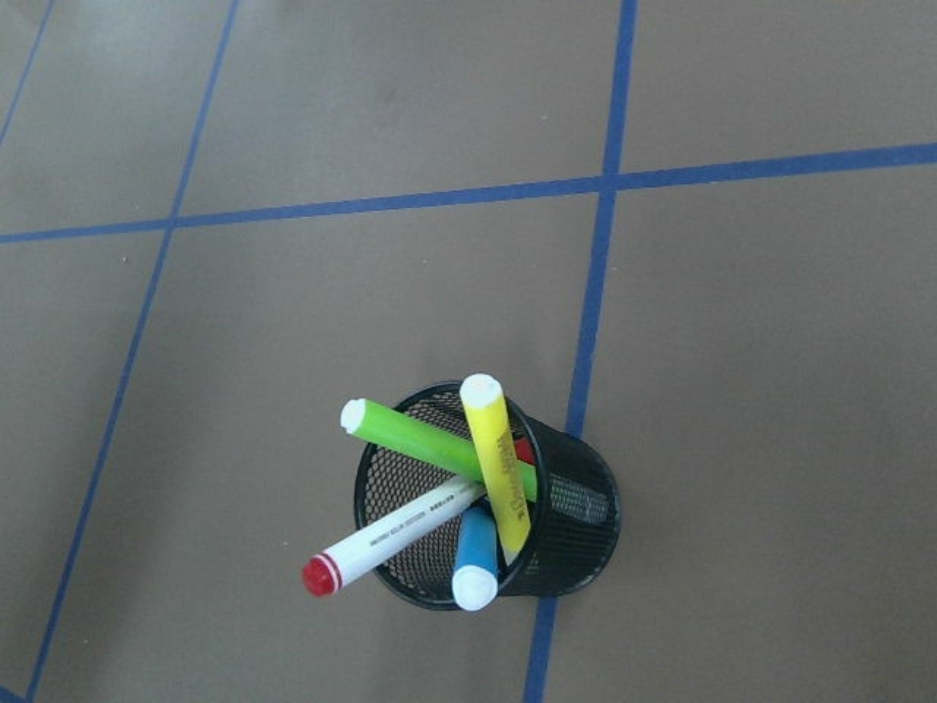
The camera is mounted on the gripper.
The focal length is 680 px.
In three-dimensional space, how far apart are the blue pen located at <476, 557> and the yellow pen located at <483, 396>? Round it. Tell me briefly.
Straight line: 0.06 meters.
Which one's further back, the red cap located at <316, 574> or the green pen located at <369, 421>? Answer in a sentence.
The green pen is the farther one.
Guess the length of the yellow pen located at <483, 396>. Round it. Answer in a sentence.
I'd put the yellow pen located at <483, 396> at 0.07 meters.
